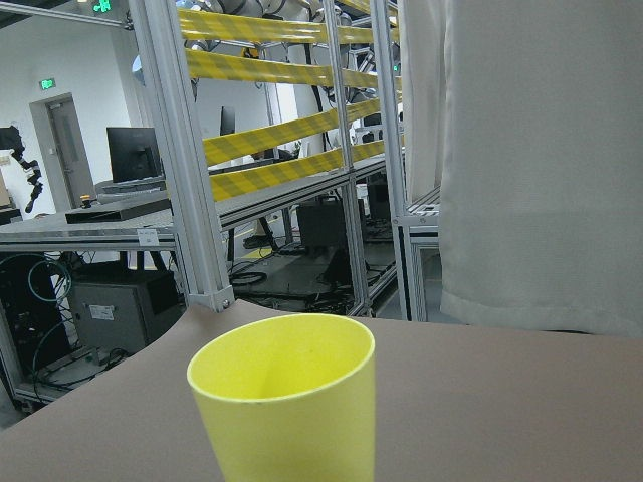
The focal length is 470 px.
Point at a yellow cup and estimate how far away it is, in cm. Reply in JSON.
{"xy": [282, 386], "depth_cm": 22.9}
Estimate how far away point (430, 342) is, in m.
0.398
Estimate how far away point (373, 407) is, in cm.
18.8
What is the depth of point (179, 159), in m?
0.461
